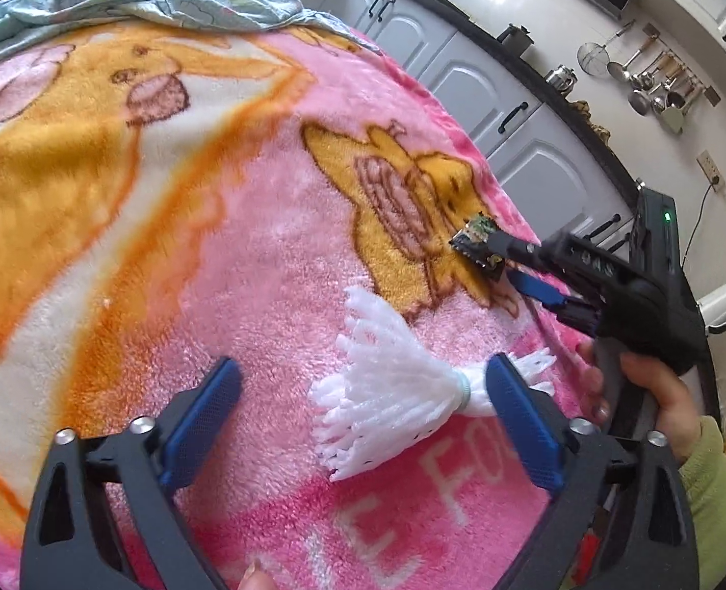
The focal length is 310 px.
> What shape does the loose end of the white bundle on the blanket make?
A flared fan shape
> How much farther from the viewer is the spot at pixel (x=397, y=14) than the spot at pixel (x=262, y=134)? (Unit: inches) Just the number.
26.3
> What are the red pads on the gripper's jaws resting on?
The pads on the gripper's jaws are blue, not red, and they are held above a pink blanket.
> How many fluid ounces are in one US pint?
There are 16 US fluid ounces in one US pint.
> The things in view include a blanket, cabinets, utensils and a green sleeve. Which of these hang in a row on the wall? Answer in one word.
Utensils
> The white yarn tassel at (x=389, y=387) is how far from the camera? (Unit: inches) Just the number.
4.6
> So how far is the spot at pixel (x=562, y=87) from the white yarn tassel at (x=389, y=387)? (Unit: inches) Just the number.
49.6
